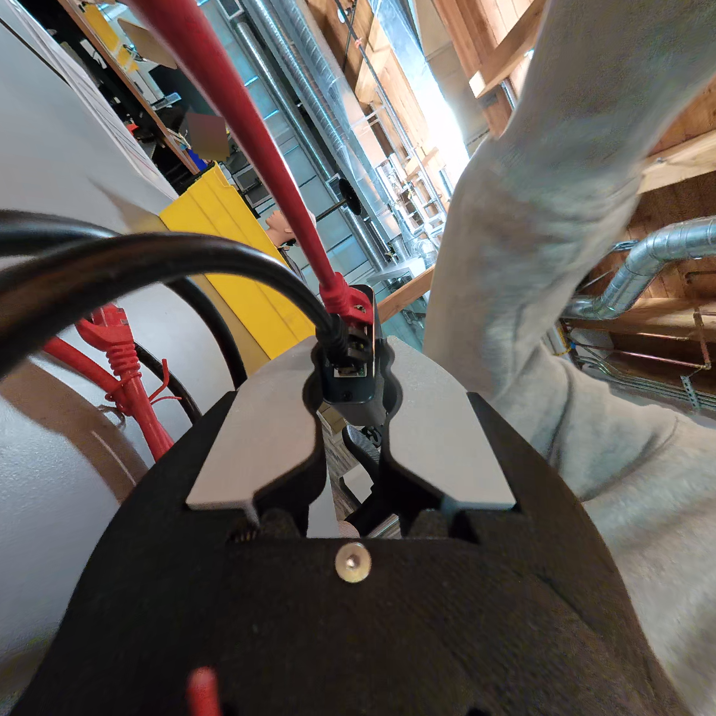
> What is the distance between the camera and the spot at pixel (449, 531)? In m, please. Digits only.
0.07
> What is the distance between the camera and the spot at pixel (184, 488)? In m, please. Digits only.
0.07
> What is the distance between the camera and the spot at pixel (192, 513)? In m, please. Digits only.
0.06
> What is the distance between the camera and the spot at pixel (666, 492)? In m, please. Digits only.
0.28
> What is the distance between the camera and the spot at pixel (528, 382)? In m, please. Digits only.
0.30
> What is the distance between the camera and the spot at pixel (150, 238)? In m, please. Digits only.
0.04
